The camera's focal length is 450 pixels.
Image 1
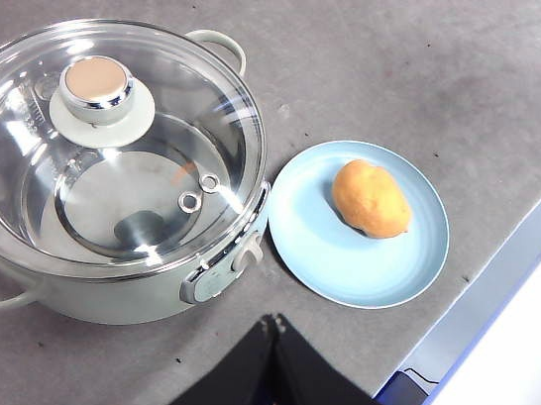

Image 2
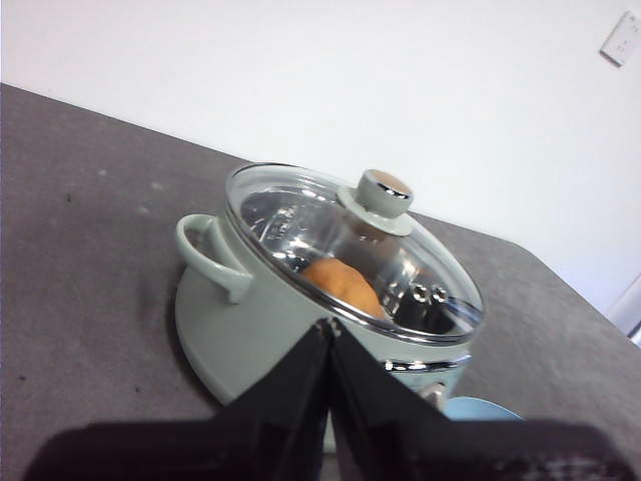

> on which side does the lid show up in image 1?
left
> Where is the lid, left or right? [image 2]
right
